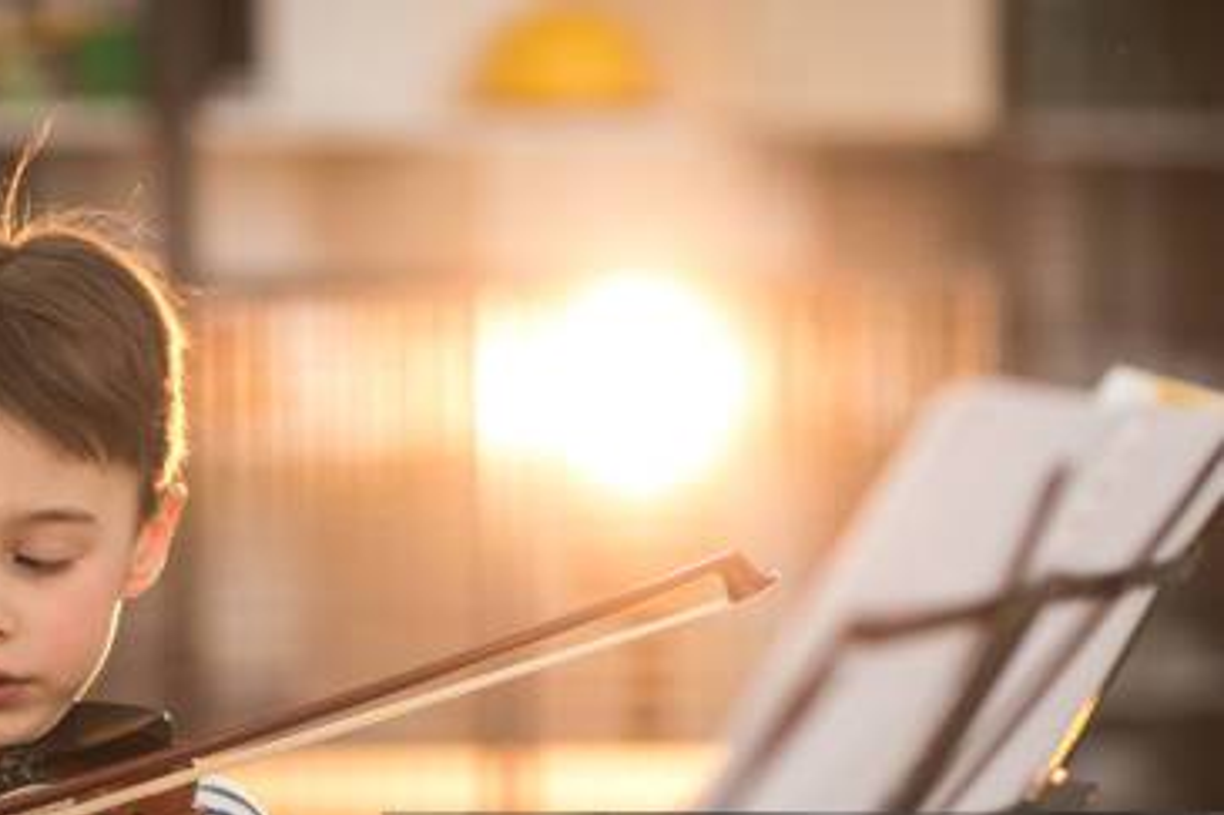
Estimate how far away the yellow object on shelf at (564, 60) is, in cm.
539.9
